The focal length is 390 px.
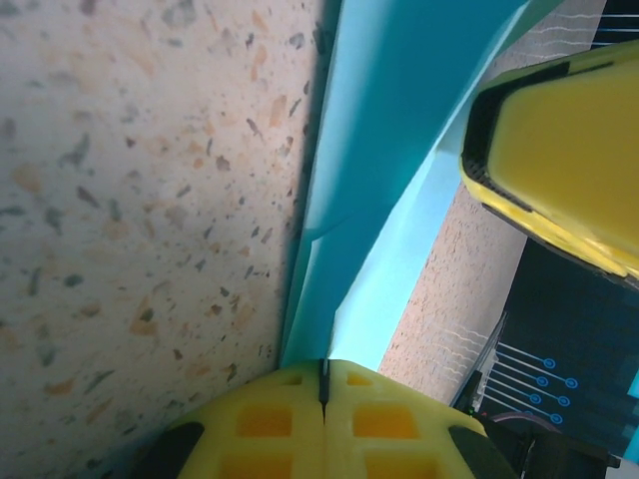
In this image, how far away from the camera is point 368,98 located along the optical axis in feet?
0.24

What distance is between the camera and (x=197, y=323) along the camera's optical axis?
0.201 feet

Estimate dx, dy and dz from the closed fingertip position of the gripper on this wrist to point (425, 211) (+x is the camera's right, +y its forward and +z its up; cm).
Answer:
(3.4, 3.7, 4.4)

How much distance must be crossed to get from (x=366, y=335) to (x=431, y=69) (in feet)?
0.26

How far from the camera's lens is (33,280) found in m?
0.04

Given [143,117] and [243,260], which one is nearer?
[143,117]

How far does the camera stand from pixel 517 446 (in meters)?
0.40

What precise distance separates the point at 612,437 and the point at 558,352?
151 mm

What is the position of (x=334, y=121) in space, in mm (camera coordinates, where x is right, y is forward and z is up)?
(3, 71, 22)

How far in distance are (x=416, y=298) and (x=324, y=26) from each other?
4.85 inches

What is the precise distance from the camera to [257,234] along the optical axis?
0.07 metres

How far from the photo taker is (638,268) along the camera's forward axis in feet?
0.23

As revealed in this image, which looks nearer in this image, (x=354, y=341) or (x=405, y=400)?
(x=405, y=400)

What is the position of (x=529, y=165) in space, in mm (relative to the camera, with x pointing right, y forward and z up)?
(34, 62, 12)

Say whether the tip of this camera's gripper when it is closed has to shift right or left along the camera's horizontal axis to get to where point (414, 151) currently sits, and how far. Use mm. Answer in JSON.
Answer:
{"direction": "right", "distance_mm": 18}

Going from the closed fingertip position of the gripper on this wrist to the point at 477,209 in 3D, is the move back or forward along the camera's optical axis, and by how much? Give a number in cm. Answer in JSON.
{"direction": "forward", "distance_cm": 11.9}

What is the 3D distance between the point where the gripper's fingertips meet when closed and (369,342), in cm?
3.7

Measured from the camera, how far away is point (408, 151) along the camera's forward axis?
0.256 ft

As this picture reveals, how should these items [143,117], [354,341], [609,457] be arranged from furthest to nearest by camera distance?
[609,457] → [354,341] → [143,117]

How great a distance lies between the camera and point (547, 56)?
25.6 centimetres

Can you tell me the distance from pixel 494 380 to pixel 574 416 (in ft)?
0.43

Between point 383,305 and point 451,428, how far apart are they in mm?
66

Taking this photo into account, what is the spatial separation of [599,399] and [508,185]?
29.85 inches

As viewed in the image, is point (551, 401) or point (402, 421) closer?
point (402, 421)

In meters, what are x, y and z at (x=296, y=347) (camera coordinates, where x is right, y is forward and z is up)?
(-0.005, 0.086, -0.024)

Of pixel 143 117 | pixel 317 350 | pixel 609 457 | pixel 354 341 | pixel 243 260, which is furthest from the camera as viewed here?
pixel 609 457

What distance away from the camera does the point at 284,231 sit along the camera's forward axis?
0.07m
